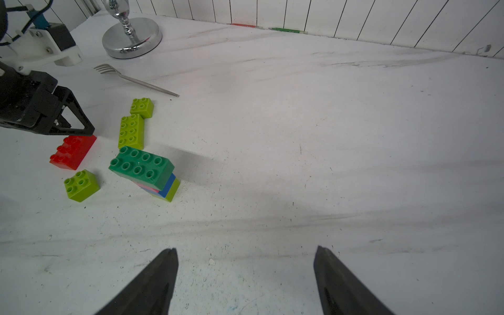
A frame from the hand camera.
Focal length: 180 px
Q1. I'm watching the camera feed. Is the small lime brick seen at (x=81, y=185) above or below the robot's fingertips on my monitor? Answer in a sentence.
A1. In the frame, the small lime brick seen at (x=81, y=185) is above the robot's fingertips.

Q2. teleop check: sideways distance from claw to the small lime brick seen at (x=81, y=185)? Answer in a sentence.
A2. Taken left-right from the claw, the small lime brick seen at (x=81, y=185) is located 23.9 centimeters to the left.

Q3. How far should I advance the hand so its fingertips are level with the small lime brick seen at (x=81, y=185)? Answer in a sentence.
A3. Projected onto the approach axis, the distance from the fingertips to the small lime brick seen at (x=81, y=185) comes to 14.6 centimeters.

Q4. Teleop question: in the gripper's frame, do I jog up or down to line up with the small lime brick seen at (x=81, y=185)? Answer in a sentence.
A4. In the end effector's frame, the vertical direction toward the small lime brick seen at (x=81, y=185) is down.

